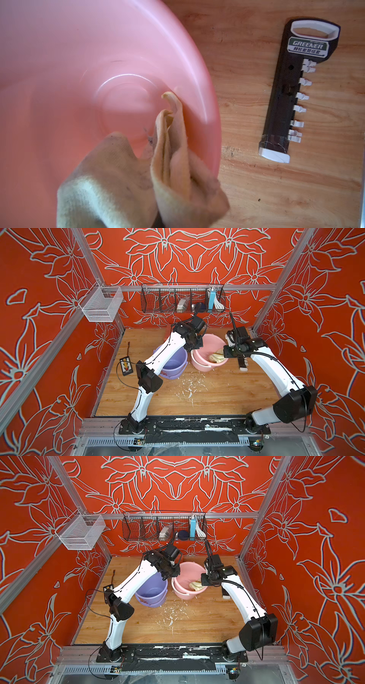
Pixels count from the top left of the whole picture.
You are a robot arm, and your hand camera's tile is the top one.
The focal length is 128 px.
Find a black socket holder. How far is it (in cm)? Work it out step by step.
Location: (286, 94)
Edge pixels: (281, 162), (315, 17)
Size in pixels = sqrt((315 - 281)^2 + (162 - 17)^2) = 149 px
Physical size ≈ 28.1 cm
Depth = focal length * physical size / size in pixels = 128 * 28.1 / 149 = 24.1 cm
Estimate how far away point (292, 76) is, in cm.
25.9
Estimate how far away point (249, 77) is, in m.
0.28
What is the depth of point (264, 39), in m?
0.28
